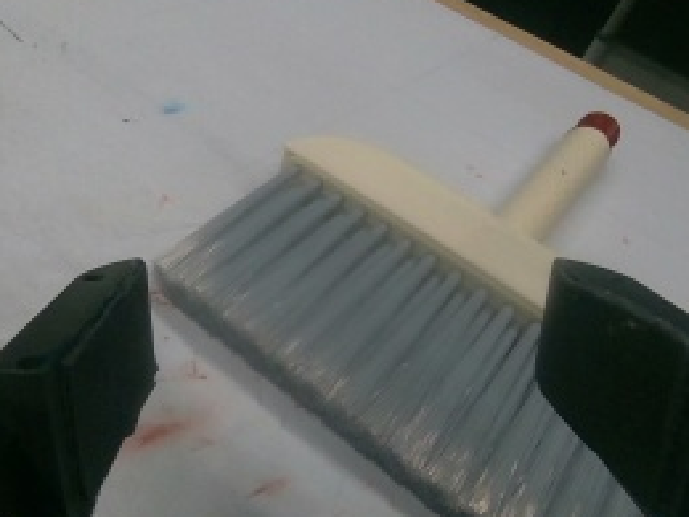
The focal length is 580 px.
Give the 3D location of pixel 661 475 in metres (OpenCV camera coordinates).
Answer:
(0.040, 0.028, 0.075)

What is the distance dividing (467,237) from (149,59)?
0.17 meters

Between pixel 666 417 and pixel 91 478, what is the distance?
0.07 meters

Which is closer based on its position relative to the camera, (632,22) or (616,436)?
(616,436)

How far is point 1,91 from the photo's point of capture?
0.22 meters

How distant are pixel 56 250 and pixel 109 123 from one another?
0.239 ft

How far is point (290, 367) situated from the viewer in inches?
6.13

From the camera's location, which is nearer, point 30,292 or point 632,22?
point 30,292

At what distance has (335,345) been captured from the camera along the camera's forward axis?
6.40 inches

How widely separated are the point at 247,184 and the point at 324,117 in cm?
6.9

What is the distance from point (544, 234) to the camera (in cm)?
24.9

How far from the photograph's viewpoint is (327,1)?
0.38m

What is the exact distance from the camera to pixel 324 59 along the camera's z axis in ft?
1.04

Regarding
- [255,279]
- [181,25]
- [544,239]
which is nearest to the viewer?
[255,279]

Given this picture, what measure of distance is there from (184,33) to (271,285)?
0.604ft

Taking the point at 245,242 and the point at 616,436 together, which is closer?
the point at 616,436

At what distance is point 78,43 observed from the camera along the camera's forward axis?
0.26 metres

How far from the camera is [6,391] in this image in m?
0.06

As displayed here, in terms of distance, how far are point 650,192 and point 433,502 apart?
23.4 centimetres

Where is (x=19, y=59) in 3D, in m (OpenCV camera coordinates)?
(-0.137, -0.084, 0.236)

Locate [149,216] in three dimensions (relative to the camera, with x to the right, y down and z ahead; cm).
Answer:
(-6.7, -1.5, 19.4)

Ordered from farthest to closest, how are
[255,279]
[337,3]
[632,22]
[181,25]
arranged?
[632,22]
[337,3]
[181,25]
[255,279]

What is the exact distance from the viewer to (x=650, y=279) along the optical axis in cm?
25.5
